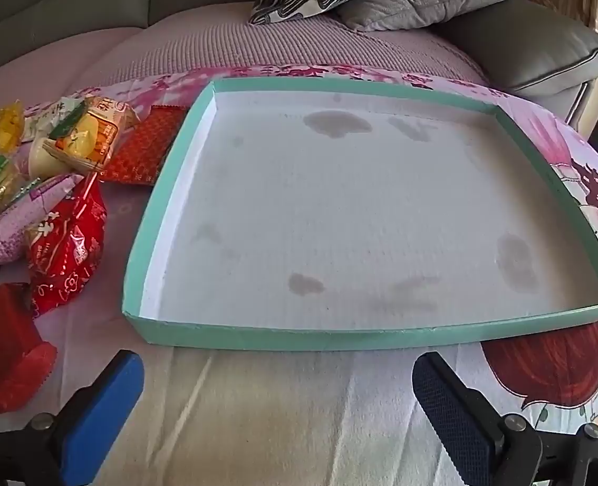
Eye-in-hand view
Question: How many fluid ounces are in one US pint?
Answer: One US pint is 16 US fluid ounces.

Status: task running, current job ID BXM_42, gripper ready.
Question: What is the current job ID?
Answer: BXM_42

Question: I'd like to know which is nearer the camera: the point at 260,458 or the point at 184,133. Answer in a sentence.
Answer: Of the point at 260,458 and the point at 184,133, the camera is closer to the point at 260,458.

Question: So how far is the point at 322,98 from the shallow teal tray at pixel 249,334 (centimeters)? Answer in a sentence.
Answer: As the crow flies, the point at 322,98 to the shallow teal tray at pixel 249,334 is 23.2 cm.

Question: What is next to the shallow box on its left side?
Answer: A group of colourful wrapped packets is to the left of the box.

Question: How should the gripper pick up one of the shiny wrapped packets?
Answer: Grip it gently by its wrapper so that the contents aren't crushed.

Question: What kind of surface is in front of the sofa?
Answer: A surface covered with a floral cloth

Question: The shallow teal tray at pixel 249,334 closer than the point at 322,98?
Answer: Yep

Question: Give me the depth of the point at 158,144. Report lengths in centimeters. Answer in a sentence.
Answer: The point at 158,144 is at a depth of 22.7 cm.

